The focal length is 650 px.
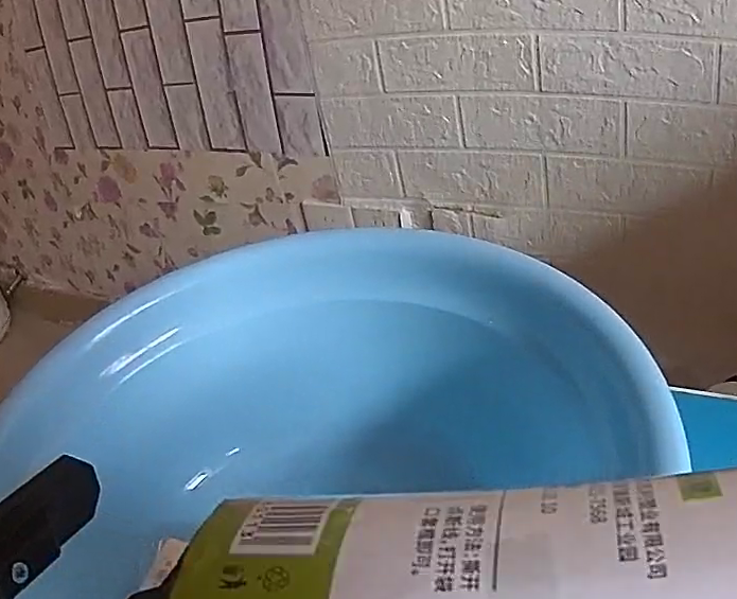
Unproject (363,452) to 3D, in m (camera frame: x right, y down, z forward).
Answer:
(-0.004, 0.069, 0.292)

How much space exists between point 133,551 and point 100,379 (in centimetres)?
7.6

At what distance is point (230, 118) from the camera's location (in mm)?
928

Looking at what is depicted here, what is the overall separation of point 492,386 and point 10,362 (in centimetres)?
158.1

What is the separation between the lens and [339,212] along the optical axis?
94.3 centimetres

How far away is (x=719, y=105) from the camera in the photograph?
1.950ft

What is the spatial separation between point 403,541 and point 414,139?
761 mm

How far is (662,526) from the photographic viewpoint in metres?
0.08

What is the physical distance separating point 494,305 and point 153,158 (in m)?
0.95

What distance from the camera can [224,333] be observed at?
294 mm

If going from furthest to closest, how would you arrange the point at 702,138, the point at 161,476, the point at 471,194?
1. the point at 471,194
2. the point at 702,138
3. the point at 161,476

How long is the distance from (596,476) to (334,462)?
0.14 m

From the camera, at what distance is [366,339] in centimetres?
28.9

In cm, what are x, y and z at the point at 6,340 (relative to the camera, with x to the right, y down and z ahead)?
(-99.1, 9.3, 155.7)

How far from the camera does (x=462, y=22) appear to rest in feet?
2.23

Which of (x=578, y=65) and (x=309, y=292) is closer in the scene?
(x=309, y=292)

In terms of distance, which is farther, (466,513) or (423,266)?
(423,266)

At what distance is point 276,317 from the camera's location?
0.29m

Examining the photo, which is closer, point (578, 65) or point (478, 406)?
point (478, 406)

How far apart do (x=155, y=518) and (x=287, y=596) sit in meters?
0.22

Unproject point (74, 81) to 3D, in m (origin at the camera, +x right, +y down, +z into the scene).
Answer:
(-0.545, -0.386, 1.038)

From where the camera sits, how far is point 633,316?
0.81 metres

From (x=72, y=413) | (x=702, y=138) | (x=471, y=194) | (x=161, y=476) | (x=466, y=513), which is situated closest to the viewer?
(x=466, y=513)
